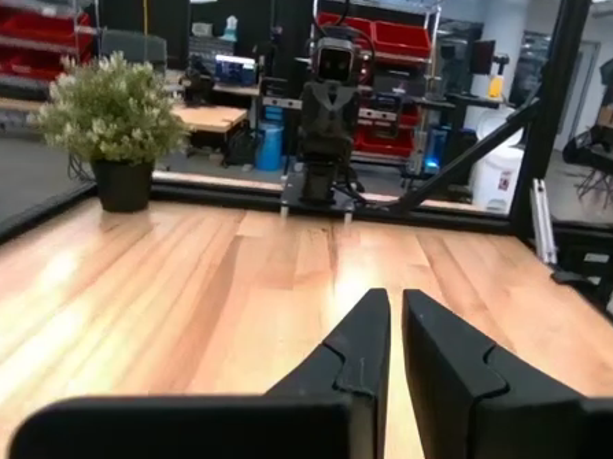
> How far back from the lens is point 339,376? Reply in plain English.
Estimated at 6.4cm.
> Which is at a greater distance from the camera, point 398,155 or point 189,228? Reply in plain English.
Point 398,155 is the farther one.
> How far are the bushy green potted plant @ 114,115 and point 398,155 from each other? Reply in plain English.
Just about 410.6cm.
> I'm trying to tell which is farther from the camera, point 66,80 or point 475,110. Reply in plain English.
Farther: point 475,110
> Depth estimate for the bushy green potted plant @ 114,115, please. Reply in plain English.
Close to 62.8cm.
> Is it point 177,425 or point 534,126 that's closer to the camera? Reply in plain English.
Point 177,425 is nearer.
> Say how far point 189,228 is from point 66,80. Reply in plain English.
The distance is about 25.1cm.
